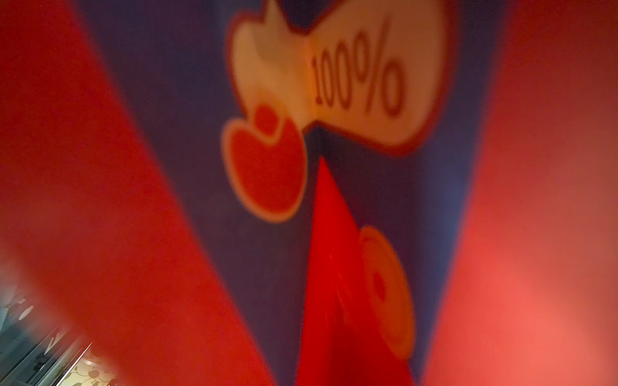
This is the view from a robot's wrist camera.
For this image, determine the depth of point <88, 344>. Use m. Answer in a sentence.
The depth at point <88, 344> is 0.046 m.

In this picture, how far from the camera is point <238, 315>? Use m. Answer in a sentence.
Along the camera's viewing axis, point <238, 315> is 0.069 m out.

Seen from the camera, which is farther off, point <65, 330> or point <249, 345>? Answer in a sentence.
From the camera's viewpoint, the farther of point <65, 330> and point <249, 345> is point <249, 345>.

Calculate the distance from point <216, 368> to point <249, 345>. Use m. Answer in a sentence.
Between point <216, 368> and point <249, 345>, the distance is 0.011 m.

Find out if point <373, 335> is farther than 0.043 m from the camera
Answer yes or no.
Yes

